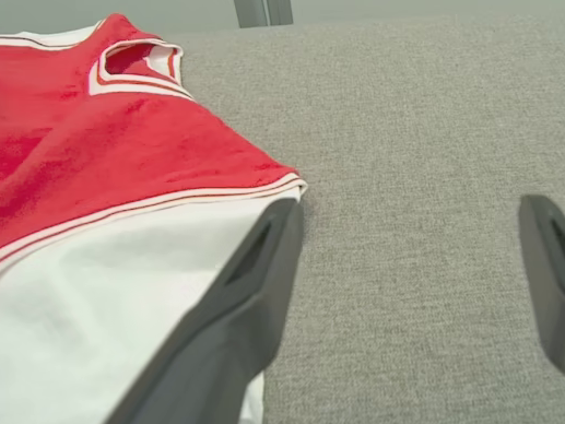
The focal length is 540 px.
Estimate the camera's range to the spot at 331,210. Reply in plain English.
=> From the lens, the spot at 331,210 is about 245 millimeters away.
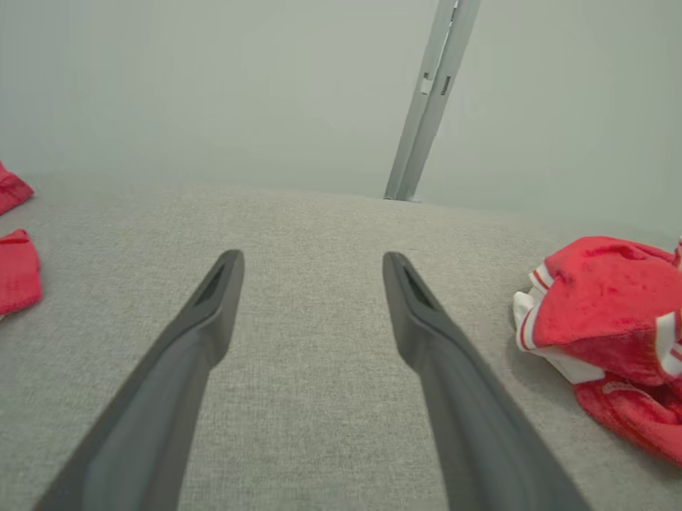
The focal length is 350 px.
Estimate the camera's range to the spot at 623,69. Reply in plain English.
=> From the lens, the spot at 623,69 is about 725 millimeters away.
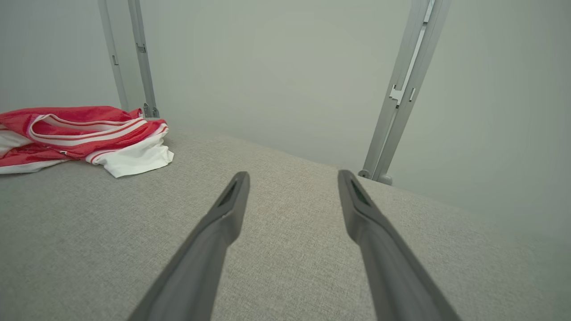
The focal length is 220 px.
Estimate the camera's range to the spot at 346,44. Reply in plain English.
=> From the lens, the spot at 346,44 is about 585 millimeters away.
